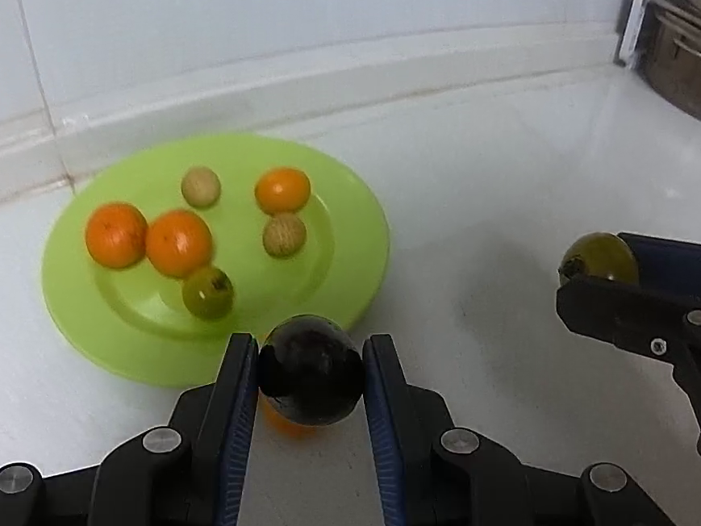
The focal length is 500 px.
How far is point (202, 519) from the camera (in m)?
0.063
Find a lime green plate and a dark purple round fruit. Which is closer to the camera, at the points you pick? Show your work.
Lime green plate: at (348, 192), depth ≈ 33.0 cm
Dark purple round fruit: at (312, 381), depth ≈ 10.5 cm
Depths: 10.5 < 33.0
Answer: dark purple round fruit
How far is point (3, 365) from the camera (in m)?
0.241
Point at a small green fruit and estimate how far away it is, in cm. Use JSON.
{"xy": [207, 293], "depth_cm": 25.2}
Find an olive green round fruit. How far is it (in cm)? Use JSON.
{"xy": [598, 258], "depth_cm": 13.9}
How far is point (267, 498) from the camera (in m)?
0.197
